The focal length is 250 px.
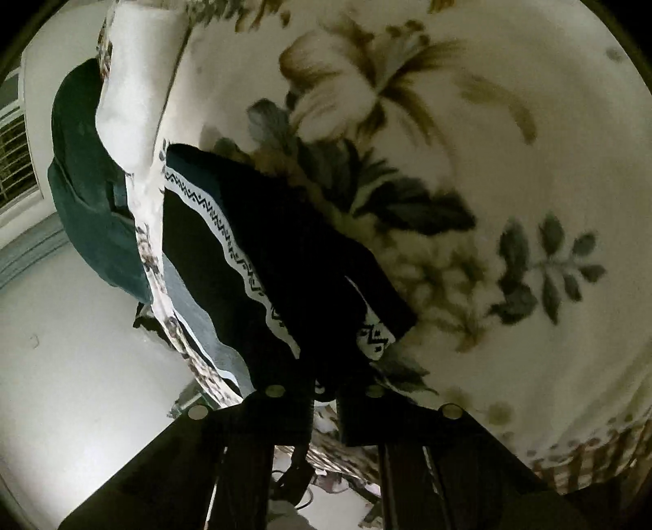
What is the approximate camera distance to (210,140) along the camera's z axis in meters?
0.177

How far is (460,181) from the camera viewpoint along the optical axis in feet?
0.294

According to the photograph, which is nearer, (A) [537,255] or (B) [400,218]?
(A) [537,255]

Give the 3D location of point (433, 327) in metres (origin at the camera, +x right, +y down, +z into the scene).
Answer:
(0.060, 0.028, 0.127)

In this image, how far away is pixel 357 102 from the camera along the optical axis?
0.326ft

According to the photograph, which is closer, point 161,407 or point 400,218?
point 400,218

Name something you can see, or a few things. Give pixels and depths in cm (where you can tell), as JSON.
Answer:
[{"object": "floral bedspread", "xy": [509, 122], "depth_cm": 6.5}, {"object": "white zigzag-patterned band", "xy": [241, 257]}]

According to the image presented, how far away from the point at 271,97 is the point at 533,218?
0.519 ft

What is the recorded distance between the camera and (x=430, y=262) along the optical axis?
0.375 ft

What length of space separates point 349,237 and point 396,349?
76 mm

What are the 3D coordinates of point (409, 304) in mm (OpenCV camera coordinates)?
(46, 15, 131)

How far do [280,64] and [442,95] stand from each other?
0.100 m

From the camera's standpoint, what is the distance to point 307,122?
12.0 centimetres

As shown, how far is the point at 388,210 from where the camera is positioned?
11.6cm

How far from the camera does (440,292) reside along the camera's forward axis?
0.117 m

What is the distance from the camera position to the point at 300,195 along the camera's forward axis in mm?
145

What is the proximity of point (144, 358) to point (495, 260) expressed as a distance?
218.3 cm

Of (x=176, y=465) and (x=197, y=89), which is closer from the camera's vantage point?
(x=176, y=465)
